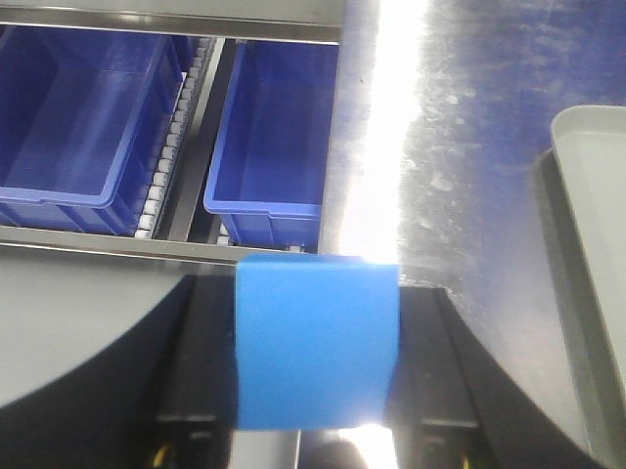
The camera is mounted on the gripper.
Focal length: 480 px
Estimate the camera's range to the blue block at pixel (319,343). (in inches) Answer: 3.8 in
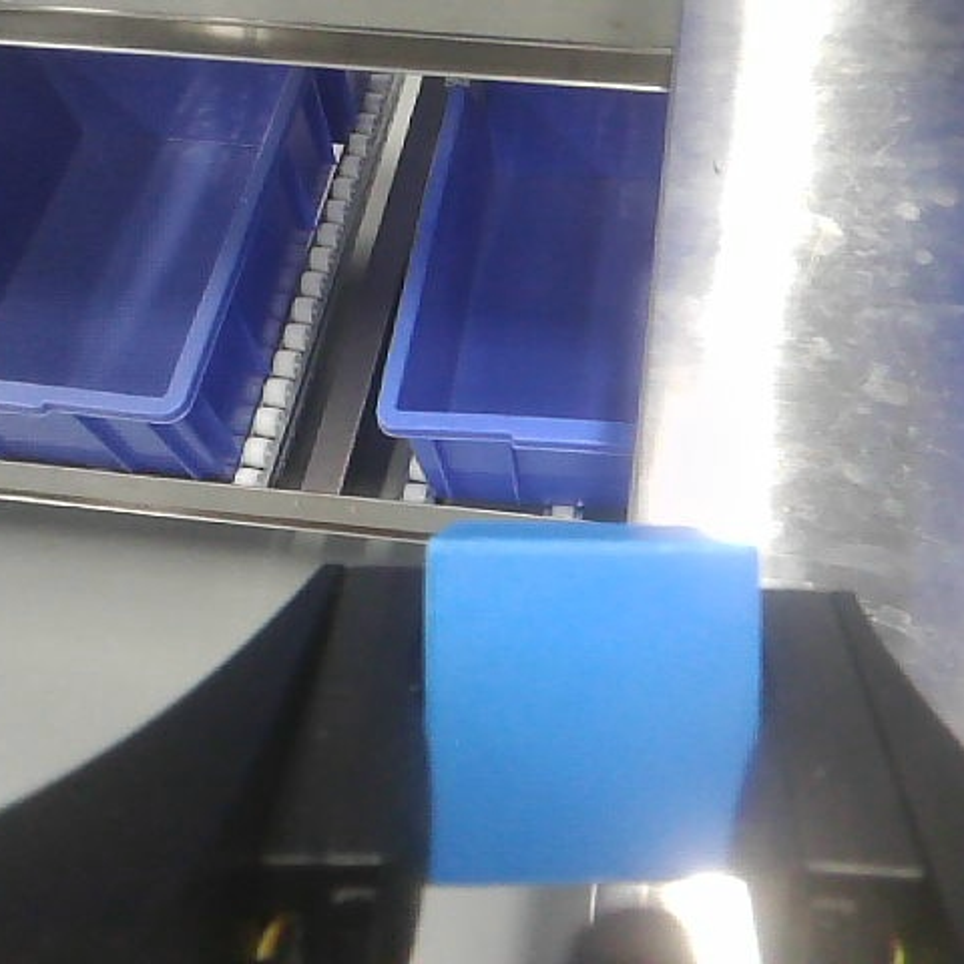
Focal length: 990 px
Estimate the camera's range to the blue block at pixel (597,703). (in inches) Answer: 3.8 in
